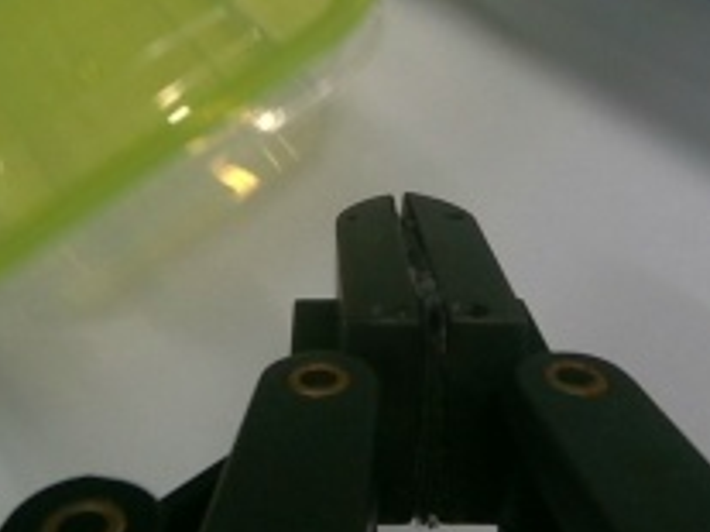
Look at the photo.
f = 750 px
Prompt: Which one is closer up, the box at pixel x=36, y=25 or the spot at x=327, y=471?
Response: the spot at x=327, y=471

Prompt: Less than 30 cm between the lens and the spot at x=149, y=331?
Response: yep

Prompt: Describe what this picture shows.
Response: A black two-fingered gripper with its jaws together points over a pale surface, with a blurry clear and lime-green plastic object at the upper left and a grey area at the upper right.

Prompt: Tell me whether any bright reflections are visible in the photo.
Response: Yes, there are bright reflections on the shiny plastic at the upper left.

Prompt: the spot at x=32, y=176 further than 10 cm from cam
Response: yep

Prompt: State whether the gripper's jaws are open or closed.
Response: Closed, or very nearly so.

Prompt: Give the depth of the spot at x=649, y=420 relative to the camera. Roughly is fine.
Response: 7 cm

